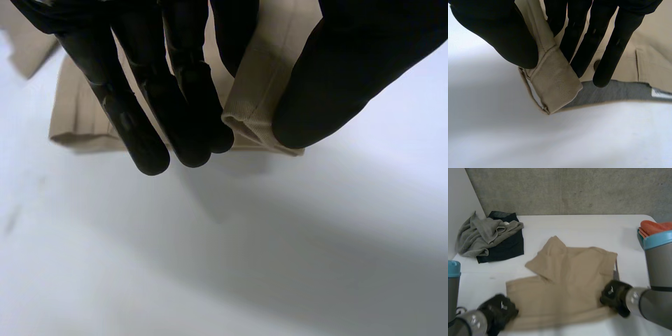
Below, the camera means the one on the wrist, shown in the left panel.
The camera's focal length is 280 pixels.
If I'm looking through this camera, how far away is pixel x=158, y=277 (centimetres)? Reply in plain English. The distance between the lens and pixel x=158, y=277 is 20.0 cm.
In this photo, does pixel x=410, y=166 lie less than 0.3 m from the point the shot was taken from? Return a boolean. True
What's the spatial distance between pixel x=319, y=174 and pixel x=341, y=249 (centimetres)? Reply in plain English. The real-world distance between pixel x=319, y=174 and pixel x=341, y=249 is approximately 5.3 cm.
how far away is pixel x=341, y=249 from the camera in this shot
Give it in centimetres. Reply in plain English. From the viewpoint of this photo, pixel x=341, y=249 is 18.2 cm away.
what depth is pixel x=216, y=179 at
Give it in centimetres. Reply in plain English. Pixel x=216, y=179 appears at a camera distance of 20.8 cm.
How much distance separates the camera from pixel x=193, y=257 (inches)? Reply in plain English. Relative to the camera, pixel x=193, y=257 sits at a depth of 7.8 in.
